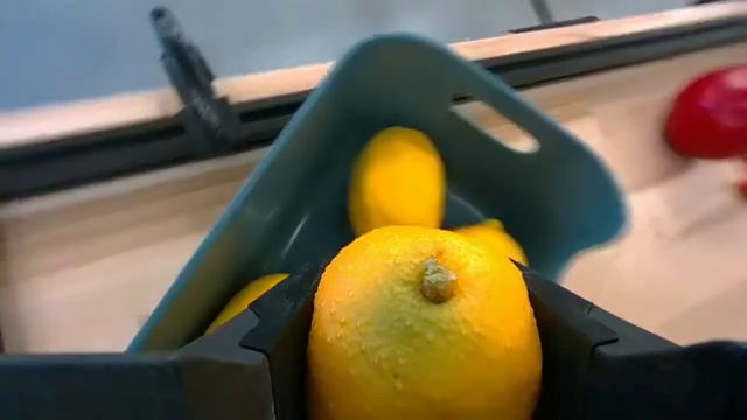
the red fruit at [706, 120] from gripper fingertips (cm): 29
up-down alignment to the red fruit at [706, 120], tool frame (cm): 3 up
